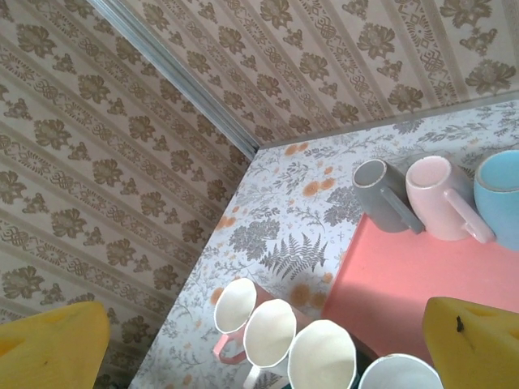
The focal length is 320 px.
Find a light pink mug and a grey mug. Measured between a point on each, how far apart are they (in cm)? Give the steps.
Light pink mug: pixel (242, 296), depth ≈ 47.3 cm
Grey mug: pixel (379, 184), depth ≈ 43.0 cm
Offset across the image ≈ 25.1 cm
Depth offset = 47.3 − 43.0 = 4.3 cm
Distance = √(offset across the image² + depth offset²) = √(25.1² + 4.3²) = 25.5 cm
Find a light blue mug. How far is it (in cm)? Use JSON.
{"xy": [496, 181], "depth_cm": 32.5}
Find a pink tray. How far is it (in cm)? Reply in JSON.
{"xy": [390, 275], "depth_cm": 45.1}
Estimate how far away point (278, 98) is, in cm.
78.9
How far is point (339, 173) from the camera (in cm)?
65.6
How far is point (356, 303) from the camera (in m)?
0.458
